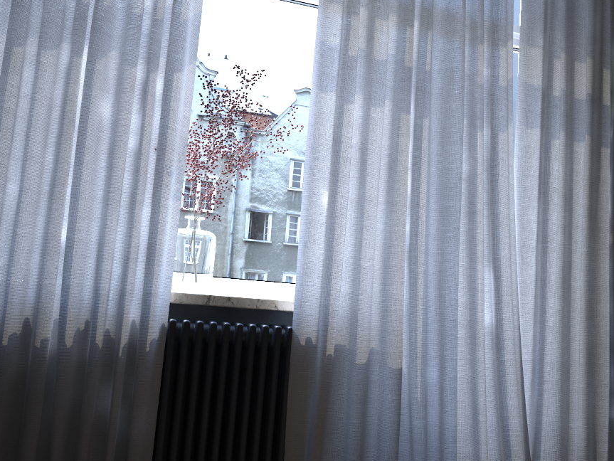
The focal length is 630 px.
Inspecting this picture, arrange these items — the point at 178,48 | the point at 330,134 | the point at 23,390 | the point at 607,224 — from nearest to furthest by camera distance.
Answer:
the point at 23,390
the point at 178,48
the point at 330,134
the point at 607,224

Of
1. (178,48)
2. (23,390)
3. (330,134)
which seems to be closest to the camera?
(23,390)

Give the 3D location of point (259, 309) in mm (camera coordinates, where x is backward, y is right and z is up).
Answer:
(-2348, -176, -291)

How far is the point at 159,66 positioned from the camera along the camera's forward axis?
2.22 meters

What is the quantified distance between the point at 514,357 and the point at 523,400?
0.18 m

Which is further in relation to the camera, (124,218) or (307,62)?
(307,62)

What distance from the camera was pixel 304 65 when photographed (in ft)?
9.08

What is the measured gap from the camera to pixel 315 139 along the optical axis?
2329mm

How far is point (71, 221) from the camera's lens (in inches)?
80.5

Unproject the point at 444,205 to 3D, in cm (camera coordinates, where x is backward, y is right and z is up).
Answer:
(-242, 53, 9)

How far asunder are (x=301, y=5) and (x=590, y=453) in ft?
7.35

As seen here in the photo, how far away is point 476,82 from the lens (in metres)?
2.48

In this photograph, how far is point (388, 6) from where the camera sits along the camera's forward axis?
2.43 m

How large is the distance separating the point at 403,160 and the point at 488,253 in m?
0.51

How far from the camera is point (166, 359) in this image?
2144mm

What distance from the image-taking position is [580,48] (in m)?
2.65

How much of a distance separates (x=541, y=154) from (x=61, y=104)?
6.05ft

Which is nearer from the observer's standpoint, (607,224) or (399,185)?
(399,185)

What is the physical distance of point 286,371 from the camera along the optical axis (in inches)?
88.6

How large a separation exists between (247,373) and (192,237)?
531mm

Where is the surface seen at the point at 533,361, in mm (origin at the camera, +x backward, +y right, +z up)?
(-2488, 903, -519)

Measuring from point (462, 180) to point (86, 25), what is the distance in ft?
4.82

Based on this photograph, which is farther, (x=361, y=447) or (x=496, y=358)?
(x=496, y=358)
